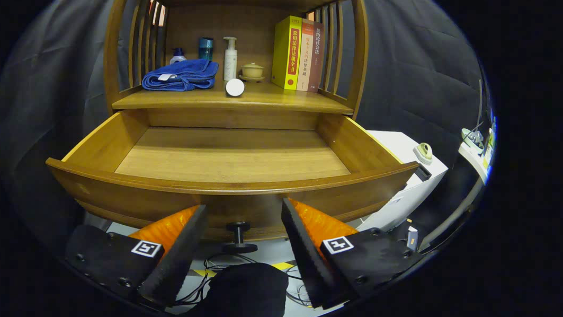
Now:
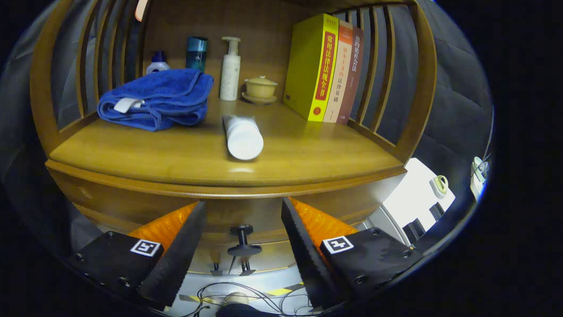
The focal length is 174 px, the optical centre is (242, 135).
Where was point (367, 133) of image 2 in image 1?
[329, 95]
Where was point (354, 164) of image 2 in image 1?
[306, 103]
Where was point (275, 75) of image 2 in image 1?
[263, 62]
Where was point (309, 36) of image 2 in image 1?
[282, 32]
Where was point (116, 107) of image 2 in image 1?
[160, 78]
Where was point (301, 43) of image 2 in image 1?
[279, 38]
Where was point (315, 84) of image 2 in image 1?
[286, 64]
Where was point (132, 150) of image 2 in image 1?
[173, 97]
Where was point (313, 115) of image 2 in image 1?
[288, 85]
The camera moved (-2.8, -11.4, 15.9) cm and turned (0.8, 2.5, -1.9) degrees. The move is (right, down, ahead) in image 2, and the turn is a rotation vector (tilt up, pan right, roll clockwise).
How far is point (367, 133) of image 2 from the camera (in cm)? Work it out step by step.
In image 1: (329, 95)
Lens distortion: too large to triangulate
Estimated depth: about 29.5 cm
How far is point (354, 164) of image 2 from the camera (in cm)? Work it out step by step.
In image 1: (306, 103)
Lens distortion: too large to triangulate
Estimated depth: about 19.5 cm
